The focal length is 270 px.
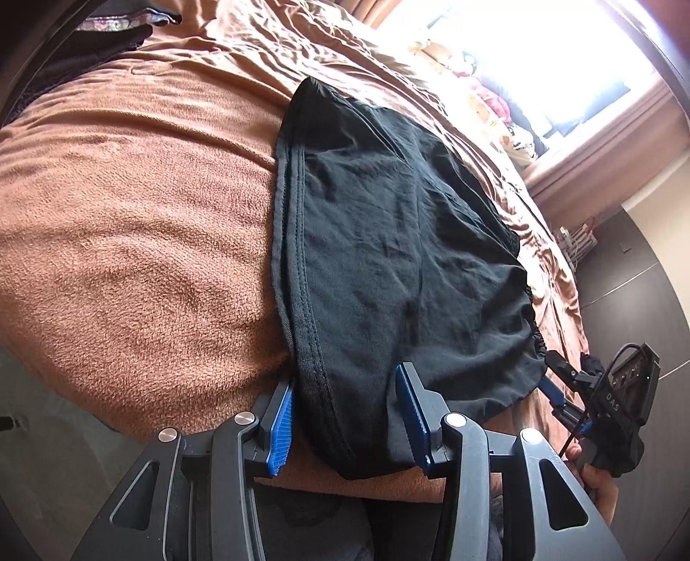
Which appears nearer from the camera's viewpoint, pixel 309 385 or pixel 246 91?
pixel 309 385

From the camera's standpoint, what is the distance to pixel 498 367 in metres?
0.174

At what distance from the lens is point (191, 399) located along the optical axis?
0.082 metres

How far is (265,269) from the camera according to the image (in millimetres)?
125

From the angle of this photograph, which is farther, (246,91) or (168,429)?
(246,91)

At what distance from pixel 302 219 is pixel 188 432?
0.407 ft

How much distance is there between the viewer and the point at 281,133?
0.606 ft

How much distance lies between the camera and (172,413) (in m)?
0.076

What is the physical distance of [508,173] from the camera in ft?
2.752

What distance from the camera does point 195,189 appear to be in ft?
0.390

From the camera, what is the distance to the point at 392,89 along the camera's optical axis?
0.443 meters

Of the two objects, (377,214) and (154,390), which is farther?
(377,214)

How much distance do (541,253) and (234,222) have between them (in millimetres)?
739

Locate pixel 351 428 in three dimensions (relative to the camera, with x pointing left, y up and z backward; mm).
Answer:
(-2, -53, -101)

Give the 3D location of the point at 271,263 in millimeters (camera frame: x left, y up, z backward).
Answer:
(37, 18, -126)

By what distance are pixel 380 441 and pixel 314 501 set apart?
0.052 m

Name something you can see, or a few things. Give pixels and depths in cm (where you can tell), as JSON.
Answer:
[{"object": "dark floor", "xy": [638, 275]}, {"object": "brown blanket", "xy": [129, 241], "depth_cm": 8.6}]

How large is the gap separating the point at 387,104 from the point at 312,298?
49.0 centimetres
